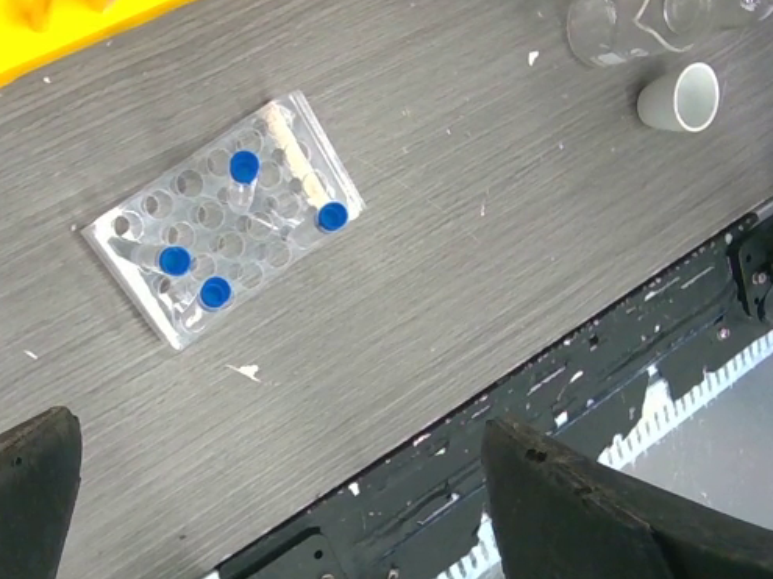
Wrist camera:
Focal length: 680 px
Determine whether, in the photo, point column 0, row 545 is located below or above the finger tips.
below
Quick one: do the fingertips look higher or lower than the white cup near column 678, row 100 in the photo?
lower
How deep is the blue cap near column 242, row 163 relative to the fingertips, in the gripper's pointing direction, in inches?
6.7 in
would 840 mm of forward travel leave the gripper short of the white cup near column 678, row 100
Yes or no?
no
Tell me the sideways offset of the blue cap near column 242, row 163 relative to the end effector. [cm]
1.8 cm left
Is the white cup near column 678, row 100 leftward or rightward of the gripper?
right
